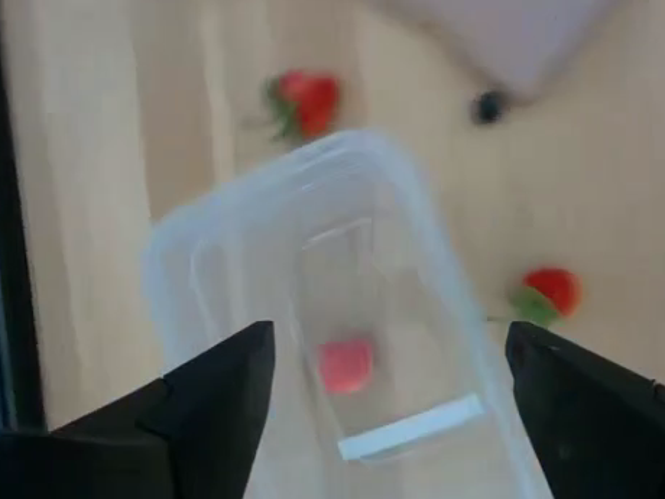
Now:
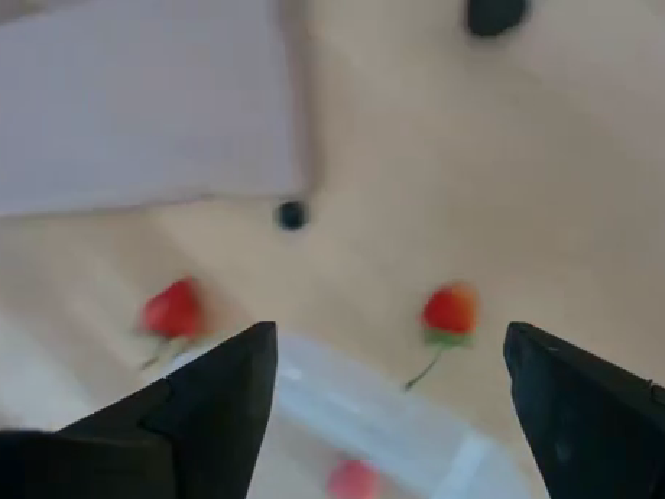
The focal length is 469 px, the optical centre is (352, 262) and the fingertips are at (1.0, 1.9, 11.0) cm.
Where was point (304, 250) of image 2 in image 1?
[471, 144]
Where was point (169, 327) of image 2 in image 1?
[299, 110]
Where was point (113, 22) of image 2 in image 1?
out of view
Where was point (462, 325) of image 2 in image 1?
[562, 306]
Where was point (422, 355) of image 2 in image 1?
[504, 307]
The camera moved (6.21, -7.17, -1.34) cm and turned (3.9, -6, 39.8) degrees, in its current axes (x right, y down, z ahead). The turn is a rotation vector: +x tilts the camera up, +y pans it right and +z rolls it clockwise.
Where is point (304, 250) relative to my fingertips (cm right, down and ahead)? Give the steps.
Same point in image 1: (471, 144)
Lens distortion: small
Without the rotation = (471, 144) rotated by (-3.9, 6, -39.8) degrees = (424, 108)
Parallax in y = 108 − 250 = -142 px
Pixels from centre = 108 − 262 = -154 px
Depth = (focal length × move down − pixels from centre × move ahead) ÷ parallax = (469 × (-7.17) − (-154) × (-1.34)) ÷ (-142) = (-3362.73 − 206.36) ÷ (-142) = -3569.09 ÷ (-142) = 25.1 cm
Right of the camera = (x − centre x) × depth ÷ focal length = (304 − 352) × 25.1 ÷ 469 = -2.6 cm
Down from the camera = (y − centre y) × depth ÷ focal length = (250 − 262) × 25.1 ÷ 469 = -0.6 cm
From the fingertips = (right, down, depth) − fingertips = (-2.6, -0.6, 25.1) − (1.0, 1.9, 11.0) = (-3.6, -2.5, 14.1) cm
Is that point where the fingertips would close? no
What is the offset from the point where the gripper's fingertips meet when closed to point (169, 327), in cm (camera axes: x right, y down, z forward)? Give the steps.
Same point in image 1: (299, 110)
Lens distortion: small
Without the rotation = (299, 110) rotated by (-3.9, 6, -39.8) degrees = (273, 195)
Parallax in y = 195 − 327 = -132 px
Pixels from centre = 195 − 262 = -67 px
Depth = (focal length × move down − pixels from centre × move ahead) ÷ parallax = (469 × (-7.17) − (-67) × (-1.34)) ÷ (-132) = (-3362.73 − 89.78) ÷ (-132) = -3452.51 ÷ (-132) = 26.2 cm
Right of the camera = (x − centre x) × depth ÷ focal length = (169 − 352) × 26.2 ÷ 469 = -10.2 cm
Down from the camera = (y − centre y) × depth ÷ focal length = (327 − 262) × 26.2 ÷ 469 = 3.6 cm
From the fingertips = (right, down, depth) − fingertips = (-10.2, 3.6, 26.2) − (1.0, 1.9, 11.0) = (-11.2, 1.7, 15.2) cm
Is that point where the fingertips would close? no
